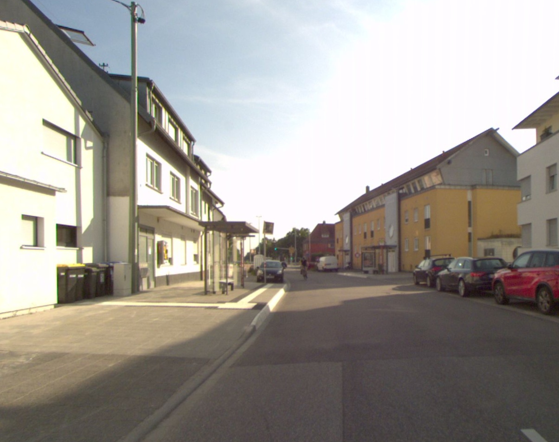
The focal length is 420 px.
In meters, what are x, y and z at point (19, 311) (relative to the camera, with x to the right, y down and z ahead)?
(-5.76, 2.11, 10.50)

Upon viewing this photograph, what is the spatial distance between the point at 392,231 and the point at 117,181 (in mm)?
34935

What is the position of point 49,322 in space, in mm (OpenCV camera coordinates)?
(-4962, 2295, 10133)

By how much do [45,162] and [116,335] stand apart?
6524mm

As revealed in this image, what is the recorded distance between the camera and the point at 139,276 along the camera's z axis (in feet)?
53.3

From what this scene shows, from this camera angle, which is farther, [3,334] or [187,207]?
[187,207]

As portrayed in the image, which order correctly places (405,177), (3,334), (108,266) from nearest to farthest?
(3,334), (108,266), (405,177)

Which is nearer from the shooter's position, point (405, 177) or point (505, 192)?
point (505, 192)

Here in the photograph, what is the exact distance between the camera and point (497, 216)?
114 ft

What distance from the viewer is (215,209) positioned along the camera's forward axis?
44387mm

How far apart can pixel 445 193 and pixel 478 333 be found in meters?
29.8

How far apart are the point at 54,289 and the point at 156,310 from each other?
8.31 ft

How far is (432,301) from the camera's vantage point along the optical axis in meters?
13.6

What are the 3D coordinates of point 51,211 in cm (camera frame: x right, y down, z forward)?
(-564, -17, 1192)

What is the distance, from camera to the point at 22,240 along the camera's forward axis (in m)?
11.1

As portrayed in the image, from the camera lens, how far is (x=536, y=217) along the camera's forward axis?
21.5 meters

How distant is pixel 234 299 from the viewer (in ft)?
48.2

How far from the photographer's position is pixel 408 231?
4100cm

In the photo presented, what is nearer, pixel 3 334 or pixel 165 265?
pixel 3 334

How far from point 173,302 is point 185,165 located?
12.5 m

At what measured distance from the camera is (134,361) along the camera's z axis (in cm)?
690

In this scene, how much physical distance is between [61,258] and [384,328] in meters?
9.86

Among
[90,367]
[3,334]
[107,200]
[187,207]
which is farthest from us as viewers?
[187,207]
